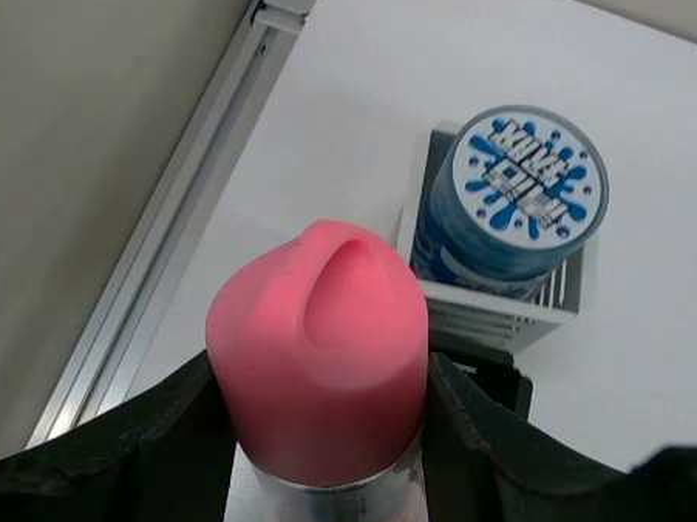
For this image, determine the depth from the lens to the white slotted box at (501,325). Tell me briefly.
Roughly 0.269 m from the viewpoint.
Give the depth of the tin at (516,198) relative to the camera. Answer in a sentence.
I'd estimate 0.227 m.
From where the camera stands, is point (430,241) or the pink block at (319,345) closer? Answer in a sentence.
It looks like the pink block at (319,345) is nearer.
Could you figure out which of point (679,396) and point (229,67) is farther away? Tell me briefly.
point (229,67)
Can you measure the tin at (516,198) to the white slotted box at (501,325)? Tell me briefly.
About 0.067 m.
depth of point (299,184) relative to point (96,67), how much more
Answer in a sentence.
It's 0.079 m deeper.
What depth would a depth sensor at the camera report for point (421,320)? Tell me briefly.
0.122 m, roughly.
